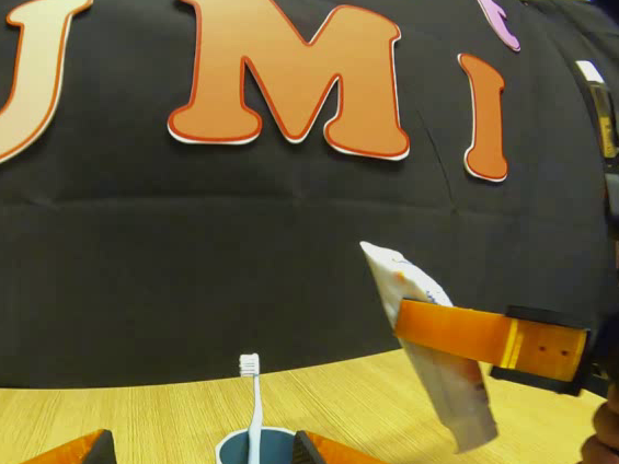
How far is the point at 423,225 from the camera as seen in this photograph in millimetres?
618

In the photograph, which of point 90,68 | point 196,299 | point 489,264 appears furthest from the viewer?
point 489,264

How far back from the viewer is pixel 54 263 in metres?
0.373

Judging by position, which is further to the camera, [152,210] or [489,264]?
[489,264]

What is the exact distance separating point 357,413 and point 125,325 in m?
0.386

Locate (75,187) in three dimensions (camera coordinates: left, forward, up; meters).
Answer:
(0.290, 0.372, 0.077)

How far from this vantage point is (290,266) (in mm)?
530

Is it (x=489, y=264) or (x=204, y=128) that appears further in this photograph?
(x=489, y=264)

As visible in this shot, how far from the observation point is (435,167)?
0.604m

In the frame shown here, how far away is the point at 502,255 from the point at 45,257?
2.963ft

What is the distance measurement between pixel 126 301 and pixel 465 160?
0.667 meters

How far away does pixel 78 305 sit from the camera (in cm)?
39.7

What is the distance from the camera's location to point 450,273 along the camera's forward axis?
0.685 meters

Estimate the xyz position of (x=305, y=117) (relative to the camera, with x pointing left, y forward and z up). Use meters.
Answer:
(-0.003, 0.490, 0.189)

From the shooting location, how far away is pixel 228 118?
0.442m

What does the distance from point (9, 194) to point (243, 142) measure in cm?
32.8

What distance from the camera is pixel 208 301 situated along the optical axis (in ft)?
1.580
